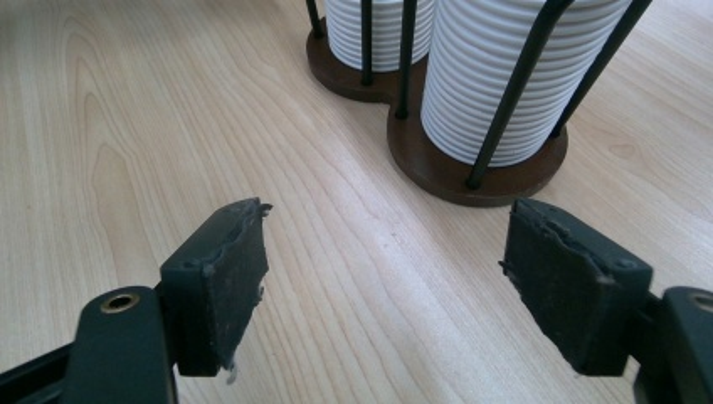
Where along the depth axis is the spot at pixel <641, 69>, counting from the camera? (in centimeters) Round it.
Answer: Approximately 26 centimeters.
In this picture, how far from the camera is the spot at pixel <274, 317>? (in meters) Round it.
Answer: Its depth is about 0.18 meters.
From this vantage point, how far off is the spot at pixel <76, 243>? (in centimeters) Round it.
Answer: Roughly 21 centimeters.
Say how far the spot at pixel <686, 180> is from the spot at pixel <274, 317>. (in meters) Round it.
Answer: About 0.24 meters, straight-line.
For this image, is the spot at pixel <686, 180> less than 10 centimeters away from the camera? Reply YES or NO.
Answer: NO
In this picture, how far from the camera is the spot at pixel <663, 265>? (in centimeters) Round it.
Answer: That's 18 centimeters.
